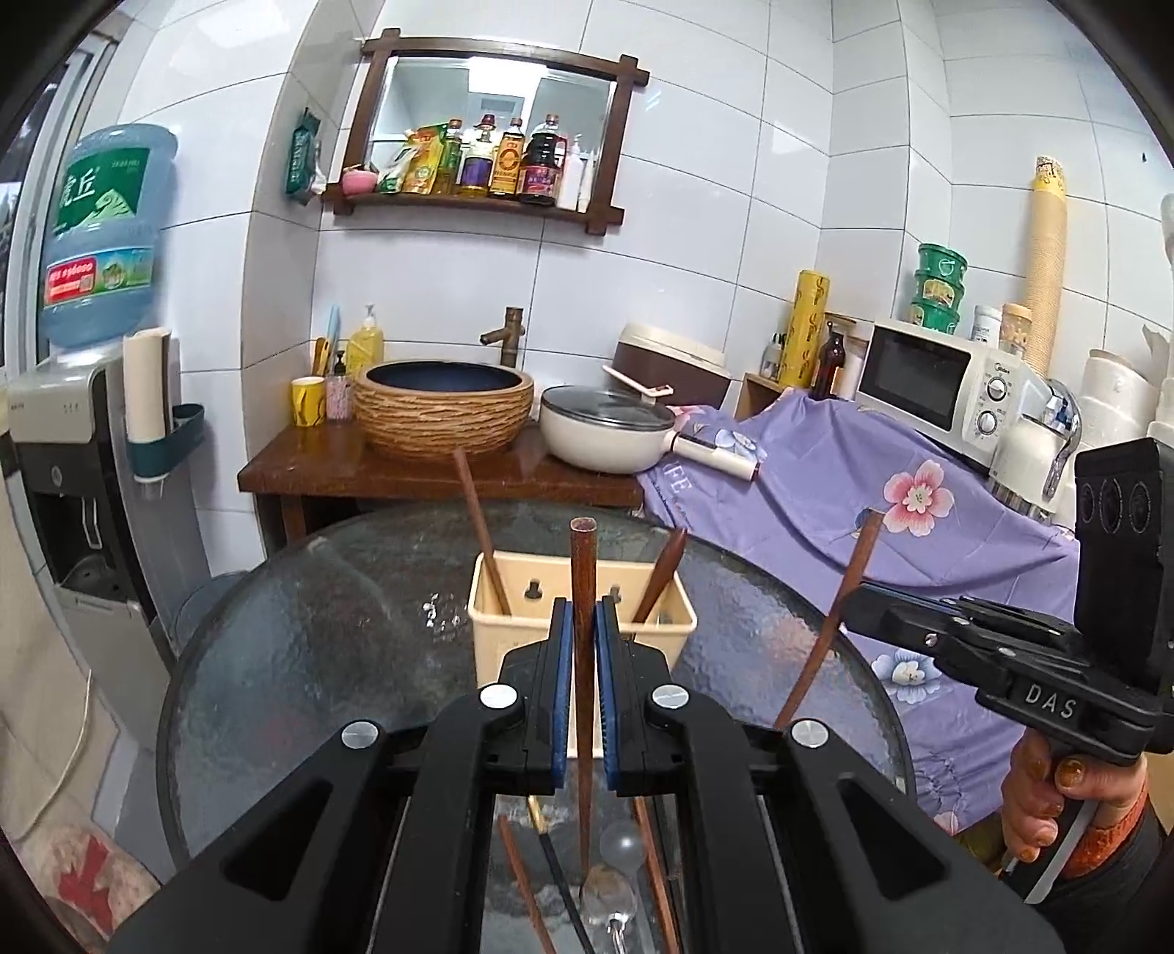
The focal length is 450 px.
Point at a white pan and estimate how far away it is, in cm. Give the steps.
Location: (605, 432)
Opposite edges: (539, 420), (733, 452)
Apparent size = √((733 - 539)² + (452 - 420)²) = 197 px
Real size ≈ 38.6 cm
Distance = focal length · real size / apparent size = 450 · 38.6 / 197 = 88.2 cm
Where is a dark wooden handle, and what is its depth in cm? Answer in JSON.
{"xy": [674, 548], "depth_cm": 31.6}
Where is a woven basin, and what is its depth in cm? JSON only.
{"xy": [413, 409], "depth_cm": 73.3}
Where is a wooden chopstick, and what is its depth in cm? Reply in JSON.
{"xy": [870, 531], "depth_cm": 15.0}
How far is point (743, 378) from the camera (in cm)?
134.8
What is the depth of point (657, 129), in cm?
94.3
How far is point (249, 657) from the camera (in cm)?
33.1
